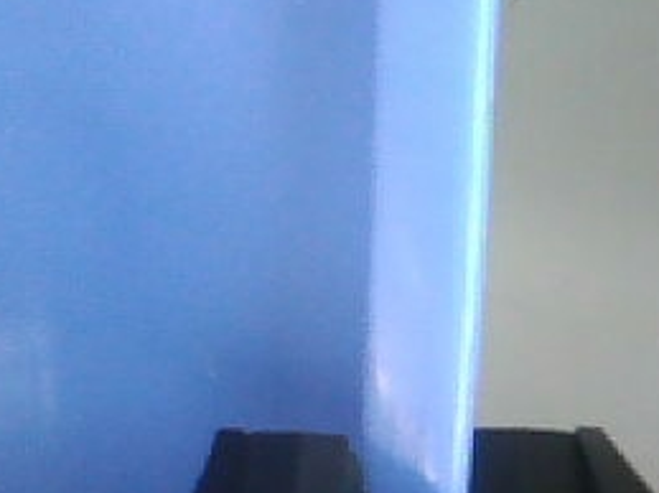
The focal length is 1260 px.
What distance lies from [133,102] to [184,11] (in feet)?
0.05

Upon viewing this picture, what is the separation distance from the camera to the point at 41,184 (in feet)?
0.57

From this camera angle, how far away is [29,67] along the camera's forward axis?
17.2 cm

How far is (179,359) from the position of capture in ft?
0.53

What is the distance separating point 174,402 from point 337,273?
27 millimetres

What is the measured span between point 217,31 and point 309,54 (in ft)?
0.04

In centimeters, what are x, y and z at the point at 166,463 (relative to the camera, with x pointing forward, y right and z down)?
(16.3, -2.1, 2.8)

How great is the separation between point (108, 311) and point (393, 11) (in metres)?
0.07

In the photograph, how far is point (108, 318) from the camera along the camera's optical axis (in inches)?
6.53

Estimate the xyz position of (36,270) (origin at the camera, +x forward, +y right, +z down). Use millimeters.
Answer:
(172, -39, 3)

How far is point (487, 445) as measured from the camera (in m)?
0.11

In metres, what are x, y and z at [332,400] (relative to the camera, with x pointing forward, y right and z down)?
(0.157, 0.000, 0.019)

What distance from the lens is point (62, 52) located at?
16.9cm

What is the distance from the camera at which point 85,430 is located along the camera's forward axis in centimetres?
16.6

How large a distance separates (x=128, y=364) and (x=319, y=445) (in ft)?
0.21

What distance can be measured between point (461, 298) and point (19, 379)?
0.259 ft

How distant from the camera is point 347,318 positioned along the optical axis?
154 mm

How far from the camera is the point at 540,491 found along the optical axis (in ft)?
0.34
